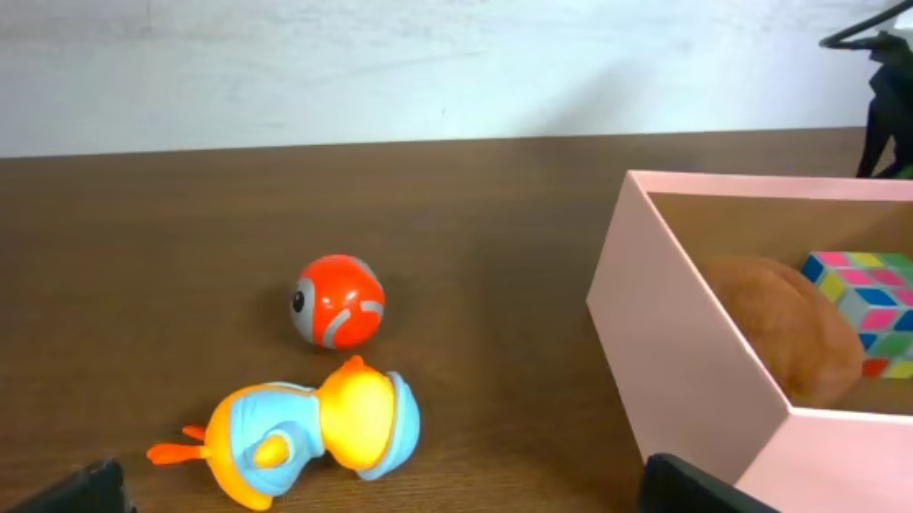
Wedging a spacer between the red ball and the colourful cube located at (866, 280), should it be placed just right or left of the colourful cube located at (866, 280) in the image? -> Left
Moving a pointer rightward across the image, is the colourful cube located at (866, 280) reached after the red ball? -> Yes
